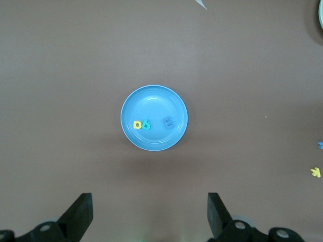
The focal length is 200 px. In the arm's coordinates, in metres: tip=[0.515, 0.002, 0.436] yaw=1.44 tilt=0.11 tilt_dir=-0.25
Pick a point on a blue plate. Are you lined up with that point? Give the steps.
Blue plate: pixel (154, 124)
Spot straight below the gripper: (161, 115)
Error right in the picture ≈ -0.023 m
Error up in the picture ≈ -0.028 m
Picture right, in the arm's axes = (cos(yaw), sin(yaw)) = (cos(1.44), sin(1.44)) = (0.130, 0.991)
Picture up, in the arm's axes = (-sin(yaw), cos(yaw)) = (-0.991, 0.130)
Move = error right × picture right + error up × picture up = -0.023 × (0.130, 0.991) + (-0.028) × (-0.991, 0.130) = (0.025, -0.026) m
New position = tip + move = (0.515, 0.002) + (0.025, -0.026) = (0.540, -0.024) m
Length of the move = √(0.025² + (-0.026)²) = 0.036 m
Lined up (within 0.02 m)? 0.036 ≥ 0.02, so no
